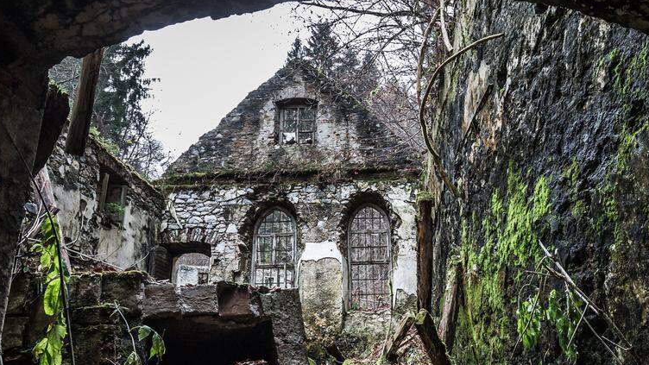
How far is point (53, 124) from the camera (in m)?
2.119
